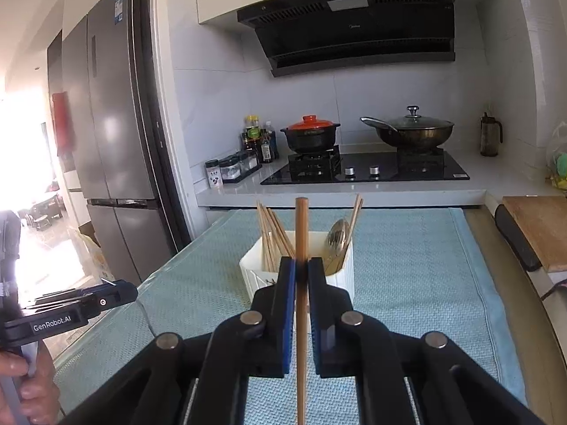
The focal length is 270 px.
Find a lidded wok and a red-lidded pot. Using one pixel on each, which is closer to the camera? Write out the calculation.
Lidded wok: pixel (408, 131), depth ≈ 86.3 cm
Red-lidded pot: pixel (311, 134), depth ≈ 105.2 cm
Compare the depths: 86.3 < 105.2
Closer: lidded wok
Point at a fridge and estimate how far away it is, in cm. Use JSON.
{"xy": [114, 107], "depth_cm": 96.6}
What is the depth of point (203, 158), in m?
1.072
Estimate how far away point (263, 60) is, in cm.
133.5
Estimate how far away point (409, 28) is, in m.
0.925
